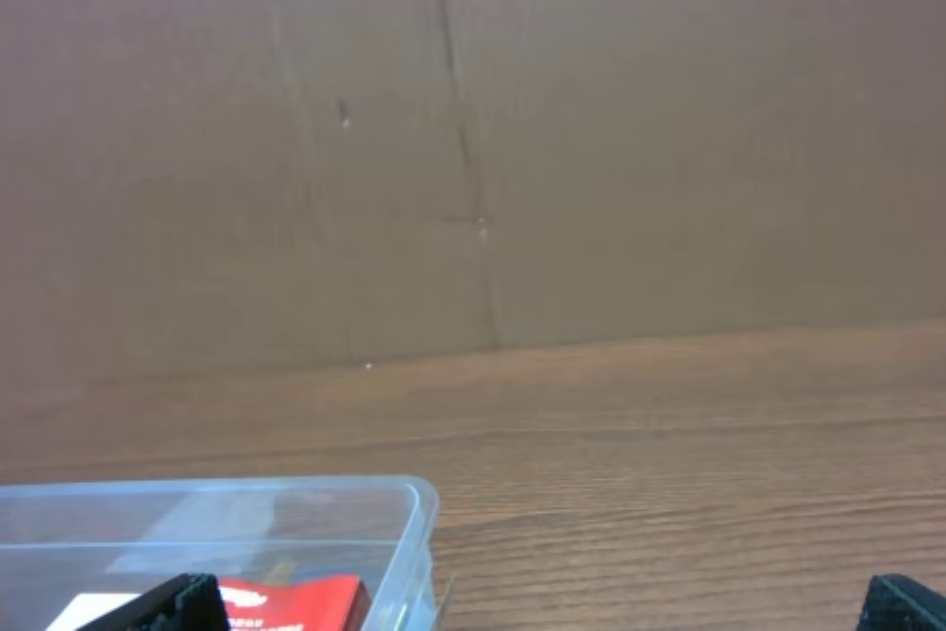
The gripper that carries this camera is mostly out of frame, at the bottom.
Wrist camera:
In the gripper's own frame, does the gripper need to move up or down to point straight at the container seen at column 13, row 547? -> down
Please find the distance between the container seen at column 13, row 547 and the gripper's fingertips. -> 0.367 m
